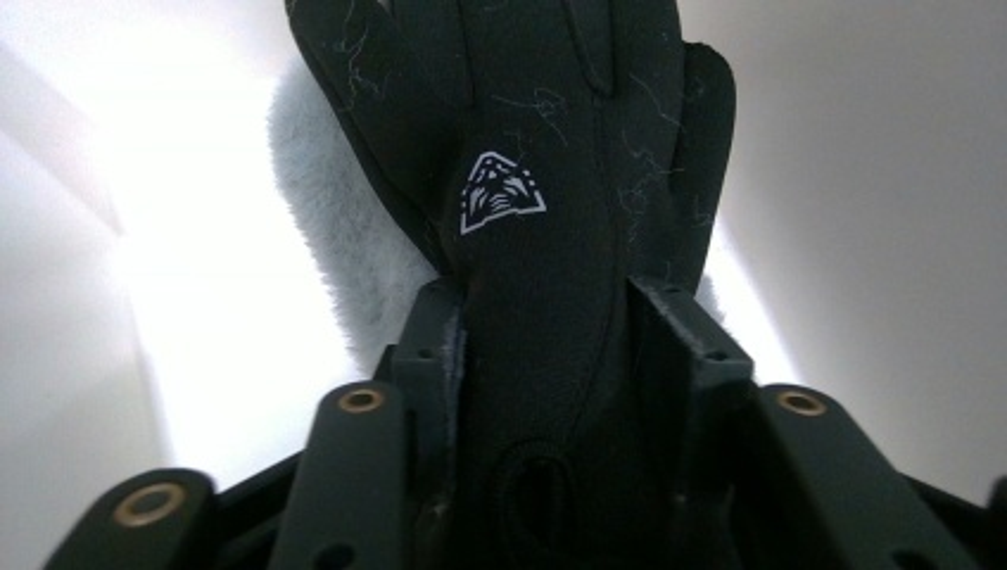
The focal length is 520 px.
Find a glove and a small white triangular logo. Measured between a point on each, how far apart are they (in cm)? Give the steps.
Glove: pixel (535, 143), depth ≈ 10.9 cm
Small white triangular logo: pixel (499, 191), depth ≈ 10.4 cm
Difference across the image ≈ 1.3 cm
Depth difference = 10.9 − 10.4 = 0.5 cm
Distance = √(difference across the image² + depth difference²) = √(1.3² + 0.5²) = 1.4 cm
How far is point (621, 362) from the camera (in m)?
0.091
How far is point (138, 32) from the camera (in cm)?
17.0
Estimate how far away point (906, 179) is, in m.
0.211
